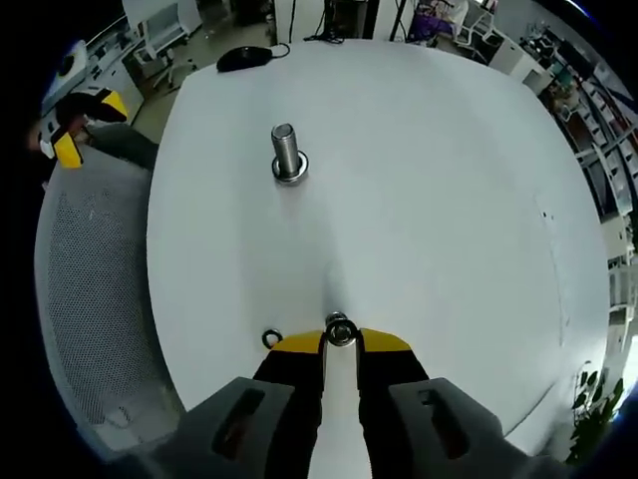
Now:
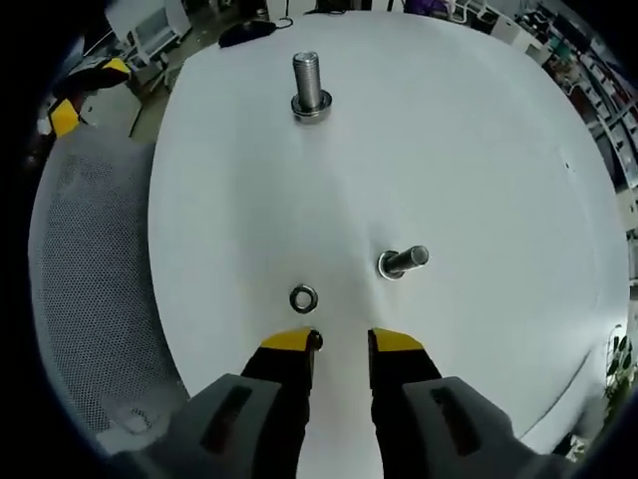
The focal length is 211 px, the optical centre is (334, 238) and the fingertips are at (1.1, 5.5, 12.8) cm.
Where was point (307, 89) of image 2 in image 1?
[285, 159]
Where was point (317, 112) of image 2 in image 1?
[294, 177]
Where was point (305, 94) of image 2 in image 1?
[284, 162]
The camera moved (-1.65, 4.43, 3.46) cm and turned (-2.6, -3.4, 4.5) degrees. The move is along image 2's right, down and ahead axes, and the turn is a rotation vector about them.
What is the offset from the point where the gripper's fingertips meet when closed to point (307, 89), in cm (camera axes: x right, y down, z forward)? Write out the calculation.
In image 1: (285, 159)
Lens distortion: too large to triangulate
Depth by eye ≈ 13.7 cm
Right of the camera ≈ -2.2 cm
Down from the camera ≈ -11.9 cm
From the fingertips = (right, down, depth) - fingertips = (-2.2, -11.9, 13.7) - (1.1, 5.5, 12.8) = (-3.3, -17.4, 0.9) cm
Between the fingers? no
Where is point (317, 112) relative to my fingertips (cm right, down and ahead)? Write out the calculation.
In image 1: (294, 177)
Lens distortion: too large to triangulate
Depth by eye ≈ 15.8 cm
Right of the camera ≈ -1.5 cm
Down from the camera ≈ -10.9 cm
From the fingertips = (right, down, depth) - fingertips = (-1.5, -10.9, 15.8) - (1.1, 5.5, 12.8) = (-2.6, -16.4, 3.0) cm
Between the fingers? no
